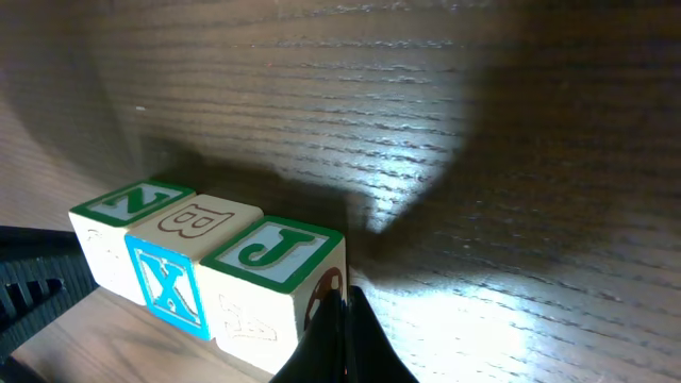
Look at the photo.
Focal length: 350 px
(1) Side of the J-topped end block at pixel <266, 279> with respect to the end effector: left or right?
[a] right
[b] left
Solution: b
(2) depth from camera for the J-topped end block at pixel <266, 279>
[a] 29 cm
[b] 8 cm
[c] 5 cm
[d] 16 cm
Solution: b
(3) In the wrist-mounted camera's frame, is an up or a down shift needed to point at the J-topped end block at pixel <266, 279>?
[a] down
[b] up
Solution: b
